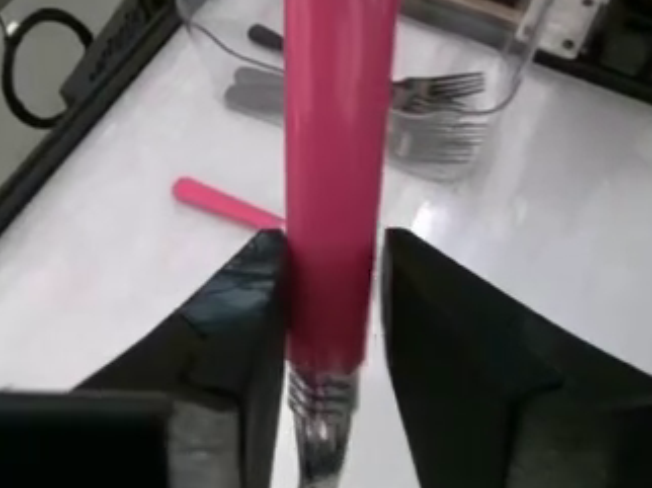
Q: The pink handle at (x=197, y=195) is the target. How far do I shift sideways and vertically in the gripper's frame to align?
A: Left by 6.7 cm and down by 14.8 cm
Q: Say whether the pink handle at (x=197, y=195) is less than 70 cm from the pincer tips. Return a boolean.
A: True
